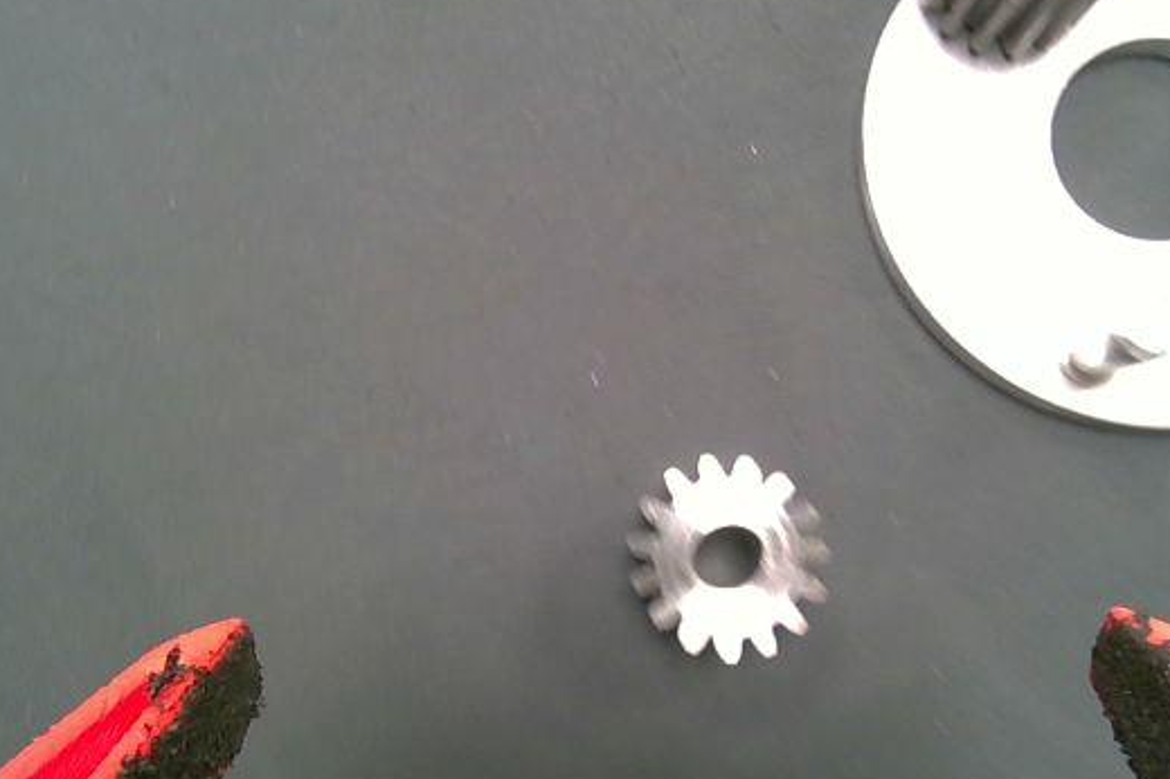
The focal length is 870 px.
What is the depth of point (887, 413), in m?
0.203
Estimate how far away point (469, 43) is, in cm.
21.6
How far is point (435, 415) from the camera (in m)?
0.207
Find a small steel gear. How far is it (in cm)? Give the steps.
Pixel: (727, 557)
Opposite edges: (675, 629), (791, 483)
Apparent size = sqrt((791 - 675)^2 + (629 - 483)^2) = 186 px
True size: about 4.1 cm
Depth = focal length * true size / apparent size = 870 * 4.1 / 186 = 19.2 cm
